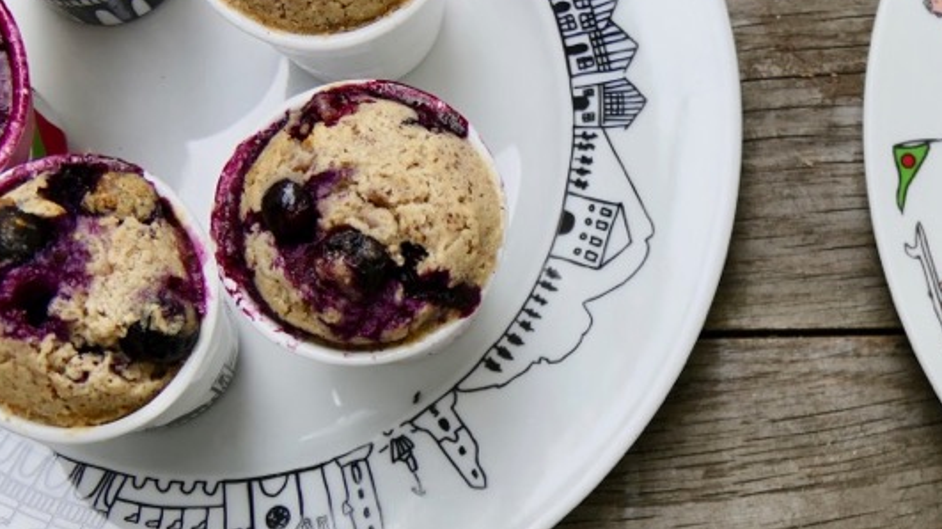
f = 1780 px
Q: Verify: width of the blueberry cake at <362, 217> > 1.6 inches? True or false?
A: True
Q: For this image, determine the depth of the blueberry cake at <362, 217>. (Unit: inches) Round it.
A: Roughly 14 inches
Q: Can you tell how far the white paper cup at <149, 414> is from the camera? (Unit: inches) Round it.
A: Roughly 14 inches
